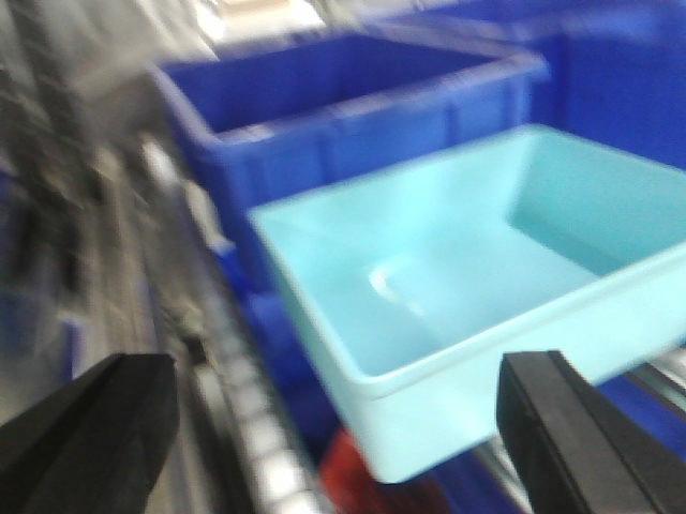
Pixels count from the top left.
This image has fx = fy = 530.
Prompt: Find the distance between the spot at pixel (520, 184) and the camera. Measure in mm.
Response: I'd say 562 mm.

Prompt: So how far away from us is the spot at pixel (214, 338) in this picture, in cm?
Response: Somewhere near 49.8 cm.

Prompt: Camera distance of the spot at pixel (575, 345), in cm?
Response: 34.2 cm from the camera.

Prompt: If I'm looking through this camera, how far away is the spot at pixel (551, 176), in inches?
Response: The depth is 21.1 in.

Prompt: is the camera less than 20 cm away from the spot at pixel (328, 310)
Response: No.

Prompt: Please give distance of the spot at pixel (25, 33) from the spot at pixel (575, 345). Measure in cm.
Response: About 82.5 cm, straight-line.

